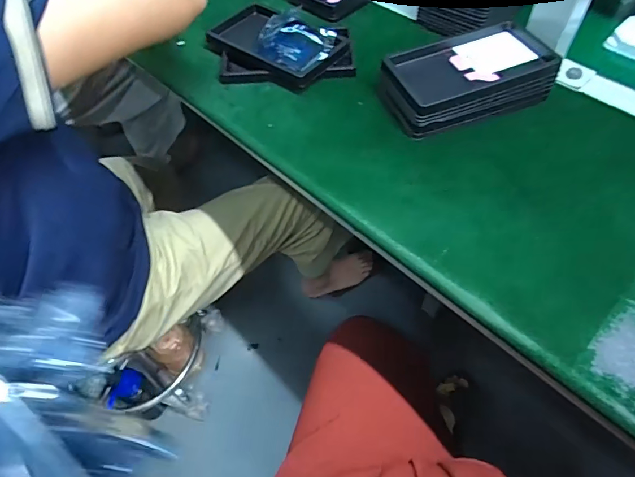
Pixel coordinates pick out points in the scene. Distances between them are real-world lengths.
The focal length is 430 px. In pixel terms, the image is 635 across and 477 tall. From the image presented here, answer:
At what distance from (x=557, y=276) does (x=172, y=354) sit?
828mm

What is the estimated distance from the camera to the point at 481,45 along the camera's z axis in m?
0.471

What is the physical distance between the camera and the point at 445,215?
0.382m

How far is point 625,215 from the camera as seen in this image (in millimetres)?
368

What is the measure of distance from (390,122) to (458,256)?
0.561ft

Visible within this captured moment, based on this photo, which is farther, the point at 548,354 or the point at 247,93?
the point at 247,93

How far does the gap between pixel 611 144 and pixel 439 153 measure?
0.178 meters

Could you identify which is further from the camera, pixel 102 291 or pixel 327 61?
pixel 102 291

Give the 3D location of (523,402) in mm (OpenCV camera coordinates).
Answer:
(414, 330, 859)

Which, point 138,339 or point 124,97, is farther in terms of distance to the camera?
point 124,97

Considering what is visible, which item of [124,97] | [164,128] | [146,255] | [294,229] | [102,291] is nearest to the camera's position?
[102,291]

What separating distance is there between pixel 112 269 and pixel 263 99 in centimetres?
30.5

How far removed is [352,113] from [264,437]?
0.816 m

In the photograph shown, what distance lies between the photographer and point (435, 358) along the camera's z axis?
3.530 ft

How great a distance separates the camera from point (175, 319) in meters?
0.693

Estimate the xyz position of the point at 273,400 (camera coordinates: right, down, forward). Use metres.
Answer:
(-0.107, 0.396, 1.040)

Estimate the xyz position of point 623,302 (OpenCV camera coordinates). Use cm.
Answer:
(23.4, 4.9, 32.7)

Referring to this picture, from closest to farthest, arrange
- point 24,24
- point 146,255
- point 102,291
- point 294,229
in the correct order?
point 24,24
point 102,291
point 146,255
point 294,229

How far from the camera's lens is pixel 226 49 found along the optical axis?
0.526 meters

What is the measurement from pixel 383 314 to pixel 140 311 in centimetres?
64.5

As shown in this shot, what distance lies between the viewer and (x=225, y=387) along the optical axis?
1.052m

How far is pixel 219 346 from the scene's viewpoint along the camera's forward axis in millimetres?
1106

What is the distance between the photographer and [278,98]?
0.489 meters
